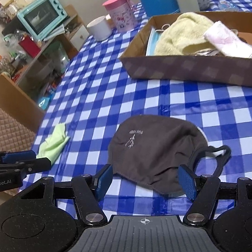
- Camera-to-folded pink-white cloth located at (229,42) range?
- 26.7 centimeters.
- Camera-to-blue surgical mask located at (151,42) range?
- 42.0 centimeters.
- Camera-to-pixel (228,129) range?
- 23.5 centimeters.
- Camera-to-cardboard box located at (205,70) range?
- 27.6 centimeters.
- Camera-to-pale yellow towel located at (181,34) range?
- 33.1 centimeters.
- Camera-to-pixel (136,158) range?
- 24.3 centimeters.
